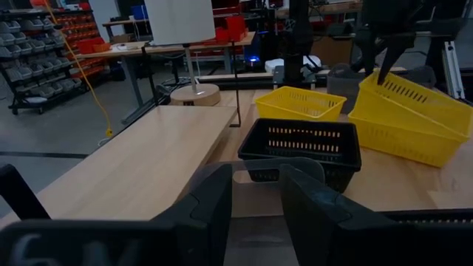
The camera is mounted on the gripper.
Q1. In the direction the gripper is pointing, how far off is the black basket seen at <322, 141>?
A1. 272 millimeters

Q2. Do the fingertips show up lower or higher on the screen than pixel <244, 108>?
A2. lower

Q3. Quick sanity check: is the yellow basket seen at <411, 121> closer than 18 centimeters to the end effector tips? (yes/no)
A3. no

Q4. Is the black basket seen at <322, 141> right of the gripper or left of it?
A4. right

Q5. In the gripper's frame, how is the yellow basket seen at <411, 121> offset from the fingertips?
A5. 246 millimeters to the right; 46 millimeters down; 243 millimeters forward

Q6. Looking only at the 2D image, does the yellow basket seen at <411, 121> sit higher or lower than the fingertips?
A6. higher

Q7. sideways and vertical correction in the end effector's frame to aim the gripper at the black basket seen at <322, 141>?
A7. 128 millimeters to the right; 89 millimeters down

